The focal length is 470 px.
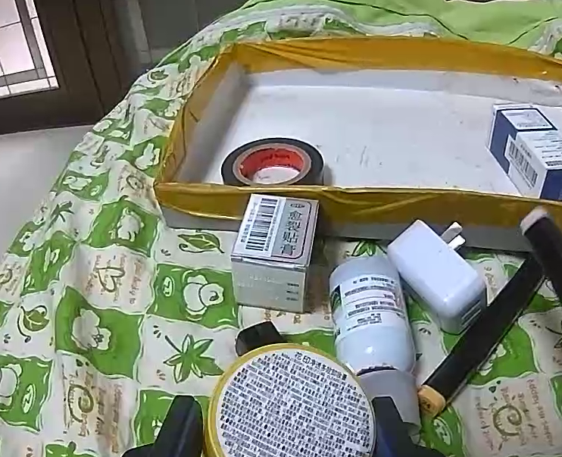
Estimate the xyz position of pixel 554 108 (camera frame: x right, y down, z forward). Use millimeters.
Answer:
(229, -108, 337)

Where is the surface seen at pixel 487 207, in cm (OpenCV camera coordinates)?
(10.2, -1.2, 21.5)

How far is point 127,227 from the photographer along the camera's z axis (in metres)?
0.251

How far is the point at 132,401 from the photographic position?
17.7 centimetres

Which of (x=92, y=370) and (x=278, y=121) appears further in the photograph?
(x=278, y=121)

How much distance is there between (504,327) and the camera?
0.653ft

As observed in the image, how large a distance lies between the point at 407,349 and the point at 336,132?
19.3 cm

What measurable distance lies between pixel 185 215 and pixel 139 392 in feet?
0.356

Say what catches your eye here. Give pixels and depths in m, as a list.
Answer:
- tape roll (272, 161): 0.300 m
- green-patterned cover (44, 369): 0.183 m
- round yellow tin (291, 427): 0.096 m

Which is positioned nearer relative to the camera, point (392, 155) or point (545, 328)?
point (545, 328)

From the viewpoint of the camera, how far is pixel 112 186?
0.932 feet

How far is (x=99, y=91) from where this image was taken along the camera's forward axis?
4.664ft

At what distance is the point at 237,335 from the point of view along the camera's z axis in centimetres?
20.9

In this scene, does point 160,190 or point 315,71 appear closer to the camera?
point 160,190

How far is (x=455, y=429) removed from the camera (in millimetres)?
170

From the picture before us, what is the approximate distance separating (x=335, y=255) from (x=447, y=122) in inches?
6.40

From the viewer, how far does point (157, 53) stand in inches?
51.41

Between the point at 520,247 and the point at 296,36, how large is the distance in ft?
0.914
